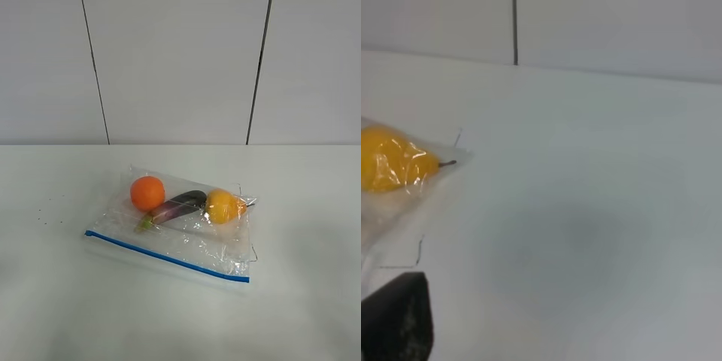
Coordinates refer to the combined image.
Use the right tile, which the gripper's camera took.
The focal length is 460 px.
### Is the yellow fruit @ (x=383, y=159) within a radius of 30 inches around the gripper fingertips?
Yes.

